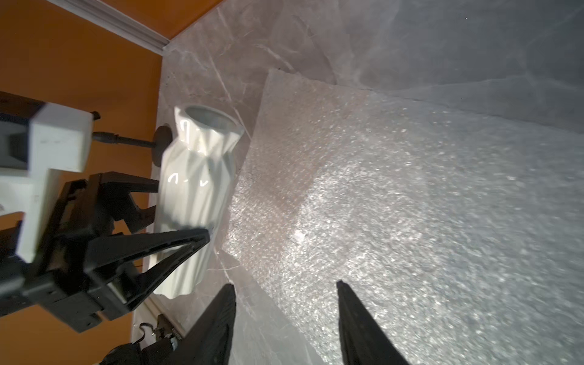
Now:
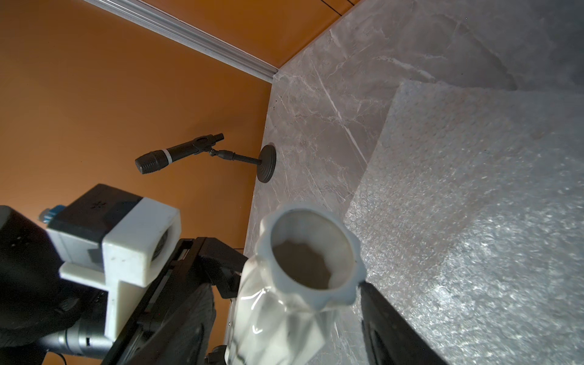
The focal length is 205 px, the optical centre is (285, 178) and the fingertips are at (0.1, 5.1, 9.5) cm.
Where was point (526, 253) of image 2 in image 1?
[339, 196]
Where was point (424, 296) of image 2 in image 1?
[289, 240]
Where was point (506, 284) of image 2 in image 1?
[330, 219]
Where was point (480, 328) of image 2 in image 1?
[318, 252]
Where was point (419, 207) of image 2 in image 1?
[286, 174]
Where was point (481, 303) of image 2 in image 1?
[319, 235]
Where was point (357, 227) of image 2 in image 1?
[246, 197]
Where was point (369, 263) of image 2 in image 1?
[255, 225]
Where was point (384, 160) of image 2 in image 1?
[262, 138]
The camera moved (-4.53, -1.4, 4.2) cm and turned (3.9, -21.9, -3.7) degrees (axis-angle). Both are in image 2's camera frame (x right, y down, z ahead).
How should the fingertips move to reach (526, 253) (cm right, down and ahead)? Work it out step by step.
Same point in image 1: (339, 196)
Lens distortion: small
Corrected for the turn = (339, 196) rotated by (-3.9, 21.9, 3.7) degrees = (436, 223)
Parallax in x = 436 − 526 = -90 px
Pixels from centre = 436 − 285 = 151 px
Depth = (focal length × move right − pixels from centre × move ahead) / parallax = (205 × (-4.53) − 151 × 4.2) / (-90) = (-928.65 − 634.2) / (-90) = -1562.85 / (-90) = 17.4 cm
Right of the camera ≈ 20.5 cm
Down from the camera ≈ 5.9 cm
From the fingertips = (right, down, depth) − fingertips = (20.5, 5.9, 17.4) − (0.1, 5.1, 9.5) = (20.4, 0.8, 7.9) cm
Between the fingers? no
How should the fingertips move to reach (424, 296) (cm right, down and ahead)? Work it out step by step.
Same point in image 1: (289, 240)
Lens distortion: small
Corrected for the turn = (289, 240) rotated by (-3.9, 21.9, 3.7) degrees = (368, 265)
Parallax in x = 368 − 424 = -56 px
Pixels from centre = 368 − 285 = 83 px
Depth = (focal length × move right − pixels from centre × move ahead) / parallax = (205 × (-4.53) − 83 × 4.2) / (-56) = (-928.65 − 348.6) / (-56) = -1277.25 / (-56) = 22.8 cm
Right of the camera ≈ 15.4 cm
Down from the camera ≈ 12.2 cm
From the fingertips = (right, down, depth) − fingertips = (15.4, 12.2, 22.8) − (0.1, 5.1, 9.5) = (15.3, 7.1, 13.3) cm
Between the fingers? no
